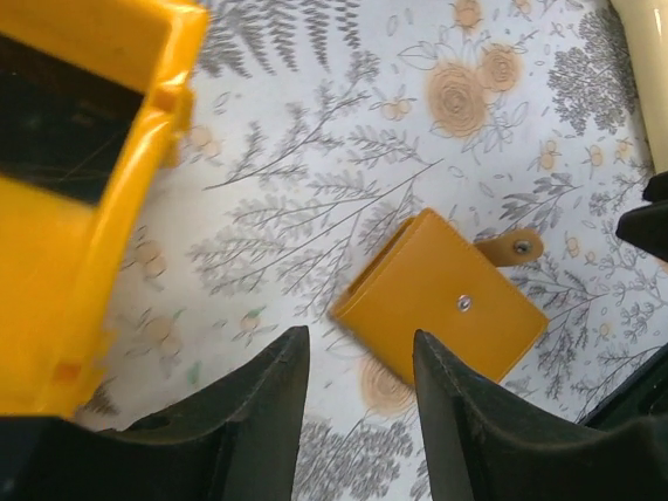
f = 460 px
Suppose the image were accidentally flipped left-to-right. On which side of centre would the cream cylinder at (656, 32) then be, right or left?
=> left
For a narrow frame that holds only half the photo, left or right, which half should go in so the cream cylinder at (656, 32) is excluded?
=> left
